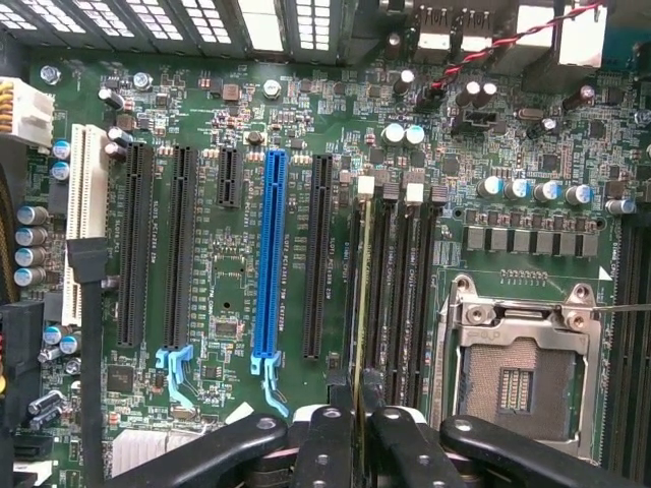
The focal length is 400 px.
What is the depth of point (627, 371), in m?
0.184
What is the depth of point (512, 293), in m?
0.185
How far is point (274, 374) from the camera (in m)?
0.177
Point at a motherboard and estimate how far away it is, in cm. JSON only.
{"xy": [306, 224], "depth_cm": 18.3}
